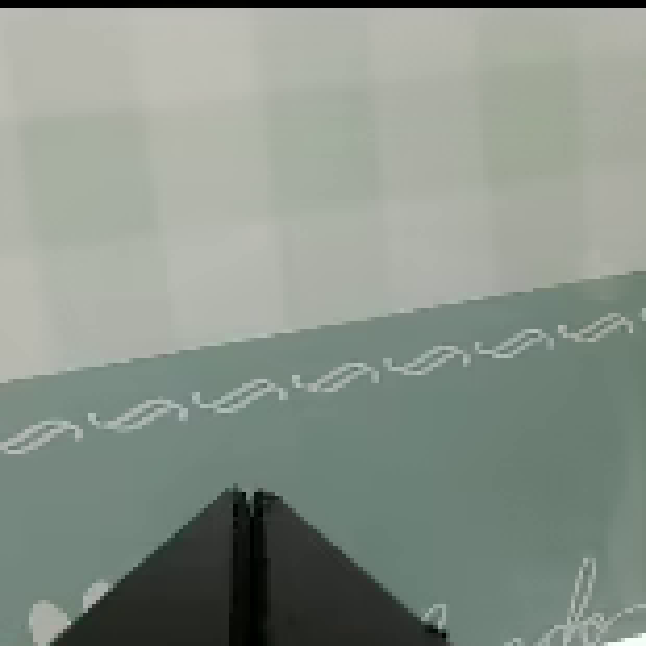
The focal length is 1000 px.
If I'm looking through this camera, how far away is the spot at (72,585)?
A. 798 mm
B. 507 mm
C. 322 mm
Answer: C
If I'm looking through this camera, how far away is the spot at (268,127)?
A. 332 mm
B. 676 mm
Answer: A
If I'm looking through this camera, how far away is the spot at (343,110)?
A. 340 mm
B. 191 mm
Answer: A
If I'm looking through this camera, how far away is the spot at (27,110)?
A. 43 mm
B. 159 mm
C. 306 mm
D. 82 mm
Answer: C
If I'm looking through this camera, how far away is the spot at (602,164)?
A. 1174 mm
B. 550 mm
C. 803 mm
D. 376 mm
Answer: D
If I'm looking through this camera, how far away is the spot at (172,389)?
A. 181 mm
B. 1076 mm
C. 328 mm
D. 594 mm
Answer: C
